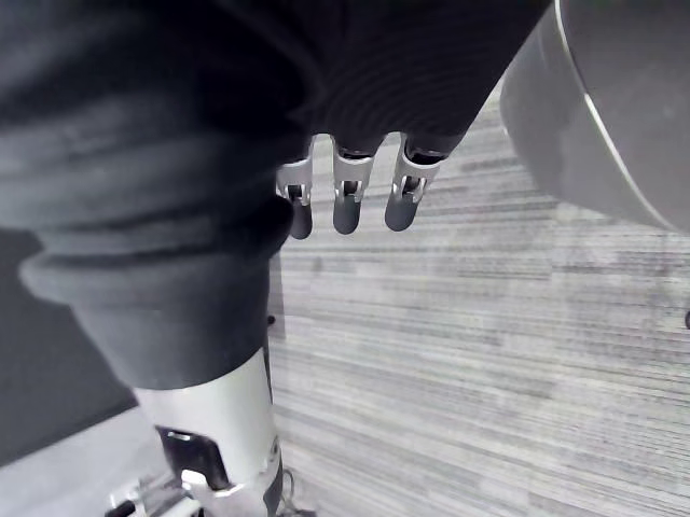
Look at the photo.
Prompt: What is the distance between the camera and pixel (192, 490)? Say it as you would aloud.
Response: eight centimetres

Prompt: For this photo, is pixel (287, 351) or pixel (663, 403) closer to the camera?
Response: pixel (663, 403)

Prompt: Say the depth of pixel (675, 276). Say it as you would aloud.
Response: forty-four centimetres

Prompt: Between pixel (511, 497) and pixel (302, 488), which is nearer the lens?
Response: pixel (511, 497)

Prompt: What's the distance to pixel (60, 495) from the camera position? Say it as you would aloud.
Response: eighty-six centimetres

